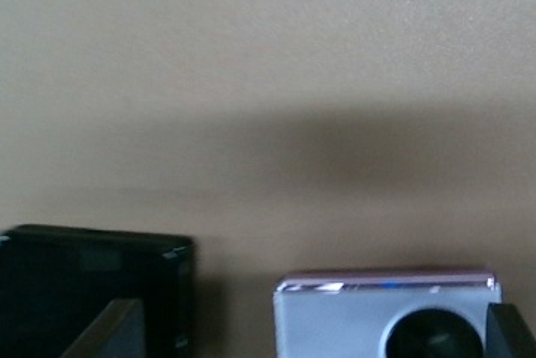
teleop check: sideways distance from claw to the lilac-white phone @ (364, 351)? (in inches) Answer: right 0.5
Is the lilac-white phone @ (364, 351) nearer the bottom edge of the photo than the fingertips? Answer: yes
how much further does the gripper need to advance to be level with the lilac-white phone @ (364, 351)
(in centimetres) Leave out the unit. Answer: 2.2
